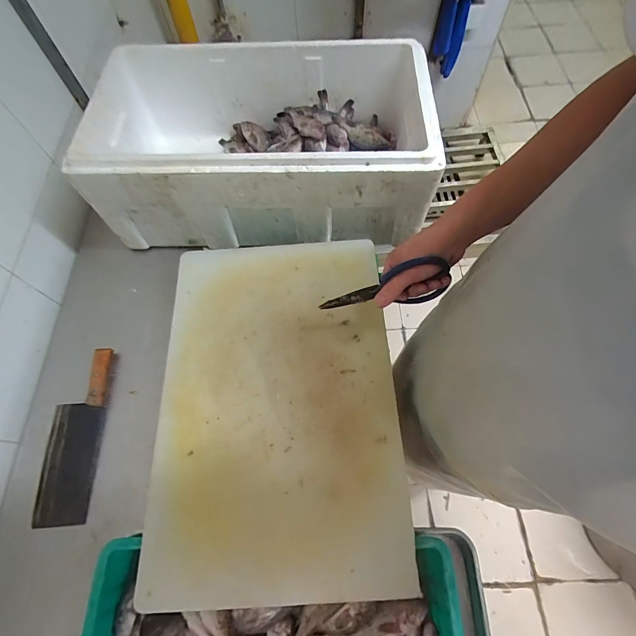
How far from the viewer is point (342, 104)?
0.953 meters

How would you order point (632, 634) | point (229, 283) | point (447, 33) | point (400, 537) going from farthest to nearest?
point (447, 33), point (632, 634), point (229, 283), point (400, 537)

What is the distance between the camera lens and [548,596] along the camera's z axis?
1191 mm

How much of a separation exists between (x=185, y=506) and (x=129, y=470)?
7.90 inches

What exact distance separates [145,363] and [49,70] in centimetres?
76.2

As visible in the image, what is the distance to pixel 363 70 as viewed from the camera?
868 mm

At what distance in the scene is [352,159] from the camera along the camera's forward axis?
643 millimetres

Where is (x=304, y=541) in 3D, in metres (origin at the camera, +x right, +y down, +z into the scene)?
(-0.019, 0.315, 0.514)

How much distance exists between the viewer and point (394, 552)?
1.662 ft

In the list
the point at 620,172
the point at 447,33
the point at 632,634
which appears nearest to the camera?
the point at 620,172

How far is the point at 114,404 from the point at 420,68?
37.16 inches

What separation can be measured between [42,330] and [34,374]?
9.6 centimetres

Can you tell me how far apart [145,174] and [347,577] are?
722mm

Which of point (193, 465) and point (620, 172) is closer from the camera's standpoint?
point (620, 172)

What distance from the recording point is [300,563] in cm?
50.0

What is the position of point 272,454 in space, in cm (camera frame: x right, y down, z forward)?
(-7.1, 21.3, 56.5)

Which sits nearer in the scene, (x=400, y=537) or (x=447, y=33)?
(x=400, y=537)

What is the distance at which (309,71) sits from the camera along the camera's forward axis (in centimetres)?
85.9

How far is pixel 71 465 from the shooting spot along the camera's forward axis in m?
0.669

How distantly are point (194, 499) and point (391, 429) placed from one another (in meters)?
0.314

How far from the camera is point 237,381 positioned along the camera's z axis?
621mm

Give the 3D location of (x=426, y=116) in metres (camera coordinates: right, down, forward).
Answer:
(0.218, -0.403, 0.728)
